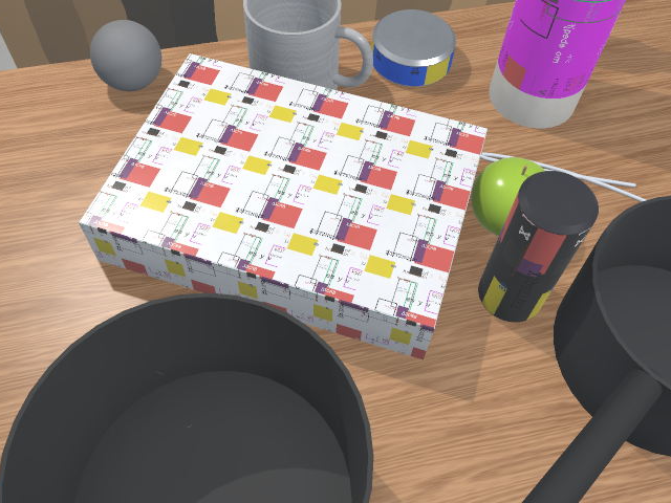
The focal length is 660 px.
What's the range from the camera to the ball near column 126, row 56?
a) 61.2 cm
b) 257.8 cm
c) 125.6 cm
a) 61.2 cm
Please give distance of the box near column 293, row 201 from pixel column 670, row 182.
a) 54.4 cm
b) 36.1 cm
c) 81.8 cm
b) 36.1 cm
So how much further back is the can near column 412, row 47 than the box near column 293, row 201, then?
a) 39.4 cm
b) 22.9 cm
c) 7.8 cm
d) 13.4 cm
d) 13.4 cm
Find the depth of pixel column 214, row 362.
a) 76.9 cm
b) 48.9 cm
b) 48.9 cm
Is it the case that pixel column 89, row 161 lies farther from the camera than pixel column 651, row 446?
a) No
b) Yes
b) Yes
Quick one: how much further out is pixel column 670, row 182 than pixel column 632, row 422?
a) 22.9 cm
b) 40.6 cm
a) 22.9 cm
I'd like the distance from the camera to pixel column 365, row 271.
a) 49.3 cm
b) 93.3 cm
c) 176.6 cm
a) 49.3 cm
